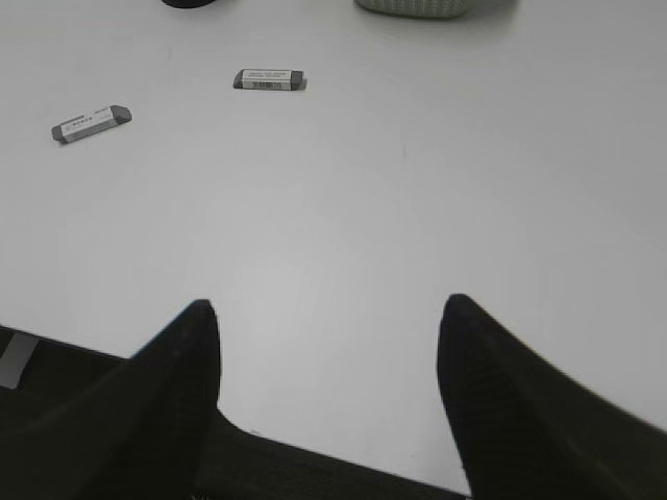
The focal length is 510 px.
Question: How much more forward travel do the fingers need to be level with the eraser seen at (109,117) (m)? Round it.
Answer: 0.35

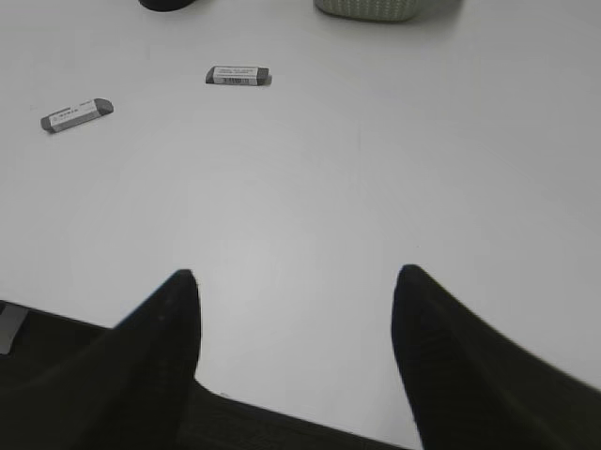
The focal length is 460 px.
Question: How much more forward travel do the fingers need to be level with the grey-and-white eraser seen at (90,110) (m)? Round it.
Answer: 0.35

